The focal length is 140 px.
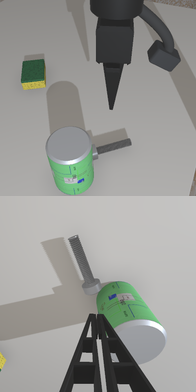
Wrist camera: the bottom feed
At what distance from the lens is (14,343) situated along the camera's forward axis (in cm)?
29.1

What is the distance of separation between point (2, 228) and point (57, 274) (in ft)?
0.322

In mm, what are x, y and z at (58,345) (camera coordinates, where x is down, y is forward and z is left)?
(113, 305, 87)

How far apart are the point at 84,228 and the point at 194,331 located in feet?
1.027

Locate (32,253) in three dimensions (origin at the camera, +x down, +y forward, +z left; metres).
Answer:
(-0.061, 0.209, 0.100)

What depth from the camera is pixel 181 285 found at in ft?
0.863

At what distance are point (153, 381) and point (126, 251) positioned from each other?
1.229ft

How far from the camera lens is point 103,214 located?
19.5 centimetres

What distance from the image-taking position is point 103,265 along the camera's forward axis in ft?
0.753

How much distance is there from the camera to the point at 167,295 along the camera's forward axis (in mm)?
270

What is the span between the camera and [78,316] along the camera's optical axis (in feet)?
0.896

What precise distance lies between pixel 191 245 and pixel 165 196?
85mm

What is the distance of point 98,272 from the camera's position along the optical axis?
9.23 inches

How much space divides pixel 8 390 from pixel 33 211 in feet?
1.477

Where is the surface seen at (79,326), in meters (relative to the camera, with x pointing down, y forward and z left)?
(0.065, 0.285, 0.038)

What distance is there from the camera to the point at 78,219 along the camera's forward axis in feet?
0.637

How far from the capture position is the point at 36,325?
27.4 centimetres
